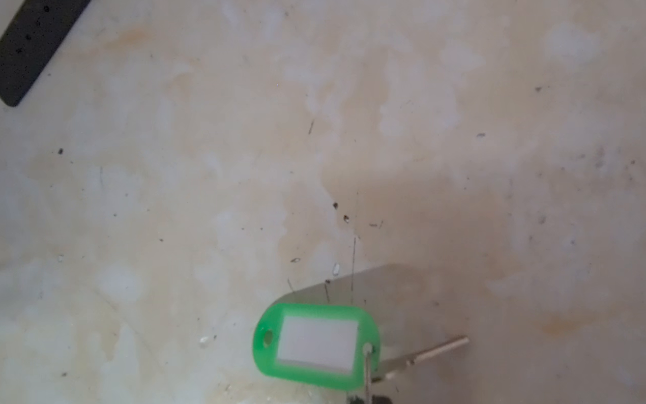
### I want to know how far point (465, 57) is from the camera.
approx. 11.3cm

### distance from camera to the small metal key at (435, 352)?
approx. 10.6cm

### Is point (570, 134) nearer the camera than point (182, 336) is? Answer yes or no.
yes

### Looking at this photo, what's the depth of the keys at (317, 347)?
approx. 9.7cm

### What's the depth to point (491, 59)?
approx. 11.1cm

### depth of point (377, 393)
approx. 10.9cm

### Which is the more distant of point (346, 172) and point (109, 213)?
point (109, 213)

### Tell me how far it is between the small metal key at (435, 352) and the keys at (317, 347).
approx. 4.0cm

